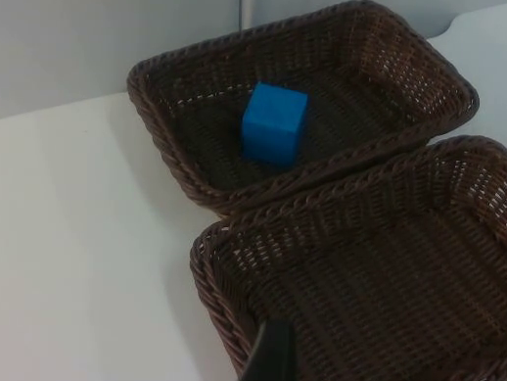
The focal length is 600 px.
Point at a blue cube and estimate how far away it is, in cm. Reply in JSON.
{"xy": [273, 118], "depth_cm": 52.9}
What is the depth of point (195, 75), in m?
0.589
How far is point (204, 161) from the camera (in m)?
0.564
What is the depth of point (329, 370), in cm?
44.7
